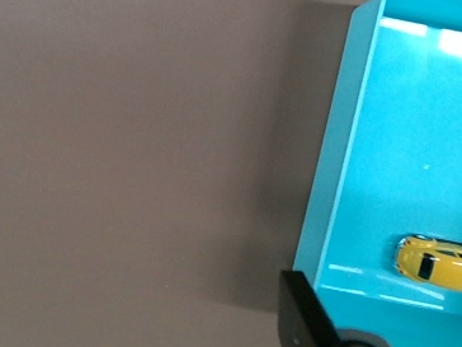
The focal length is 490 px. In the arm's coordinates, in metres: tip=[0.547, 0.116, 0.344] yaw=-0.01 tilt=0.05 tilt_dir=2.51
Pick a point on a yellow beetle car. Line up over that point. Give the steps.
Yellow beetle car: at (449, 265)
Going straight down, the gripper lands at: (172, 131)
Error right in the picture ≈ 0.271 m
Error up in the picture ≈ -0.130 m
Picture right, in the arm's axes = (cos(yaw), sin(yaw)) = (cos(-0.01), sin(-0.01)) = (1.000, -0.010)
Picture up, in the arm's axes = (-sin(yaw), cos(yaw)) = (0.010, 1.000)
Move = error right × picture right + error up × picture up = 0.271 × (1.000, -0.010) + (-0.130) × (0.010, 1.000) = (0.270, -0.133) m
New position = tip + move = (0.547, 0.116) + (0.270, -0.133) = (0.817, -0.017) m
Length of the move = √(0.270² + (-0.133)²) = 0.301 m
Lined up already (within 0.02 m)? 0.301 ≥ 0.02, so no
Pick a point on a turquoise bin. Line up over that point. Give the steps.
Turquoise bin: at (449, 137)
Going straight down, the gripper lands at: (172, 131)
Error right in the picture ≈ 0.281 m
Error up in the picture ≈ -0.009 m
Picture right, in the arm's axes = (cos(yaw), sin(yaw)) = (cos(-0.01), sin(-0.01)) = (1.000, -0.010)
Picture up, in the arm's axes = (-sin(yaw), cos(yaw)) = (0.010, 1.000)
Move = error right × picture right + error up × picture up = 0.281 × (1.000, -0.010) + (-0.009) × (0.010, 1.000) = (0.281, -0.012) m
New position = tip + move = (0.547, 0.116) + (0.281, -0.012) = (0.828, 0.104) m
Length of the move = √(0.281² + (-0.012)²) = 0.281 m
Lined up already (within 0.02 m)? 0.281 ≥ 0.02, so no
